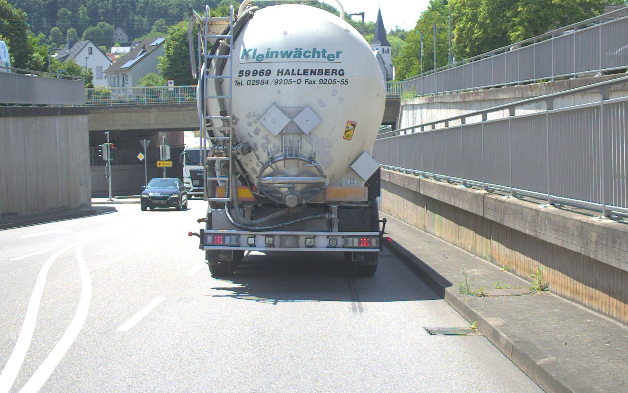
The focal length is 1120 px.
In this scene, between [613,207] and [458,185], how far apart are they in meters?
11.0

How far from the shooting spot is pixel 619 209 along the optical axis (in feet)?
34.4

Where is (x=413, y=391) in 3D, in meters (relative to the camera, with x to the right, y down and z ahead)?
(0.72, 1.40, 7.96)

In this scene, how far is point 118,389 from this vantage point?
7.93m

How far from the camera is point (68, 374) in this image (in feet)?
27.9

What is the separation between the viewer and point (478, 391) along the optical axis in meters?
7.97

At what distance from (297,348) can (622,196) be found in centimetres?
336

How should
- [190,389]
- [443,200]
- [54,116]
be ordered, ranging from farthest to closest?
[54,116] → [443,200] → [190,389]

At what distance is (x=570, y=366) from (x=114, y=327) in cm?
489

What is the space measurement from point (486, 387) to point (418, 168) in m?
23.6

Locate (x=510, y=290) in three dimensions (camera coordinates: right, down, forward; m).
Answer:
(2.34, 1.14, 13.24)

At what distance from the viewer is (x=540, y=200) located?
50.0 feet

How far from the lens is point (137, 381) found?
8.31 m

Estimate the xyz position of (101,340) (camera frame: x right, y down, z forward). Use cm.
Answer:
(-193, 135, 1028)

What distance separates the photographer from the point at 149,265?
736 inches

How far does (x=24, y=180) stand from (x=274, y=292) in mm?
24837

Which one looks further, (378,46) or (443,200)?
(443,200)

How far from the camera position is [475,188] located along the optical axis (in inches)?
790

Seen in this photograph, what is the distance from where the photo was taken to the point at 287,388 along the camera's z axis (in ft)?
26.6

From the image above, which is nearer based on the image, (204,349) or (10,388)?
(10,388)

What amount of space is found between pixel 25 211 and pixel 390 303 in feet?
86.0

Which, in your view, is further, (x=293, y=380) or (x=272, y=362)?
(x=272, y=362)

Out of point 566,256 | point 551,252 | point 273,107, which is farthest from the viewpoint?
point 273,107
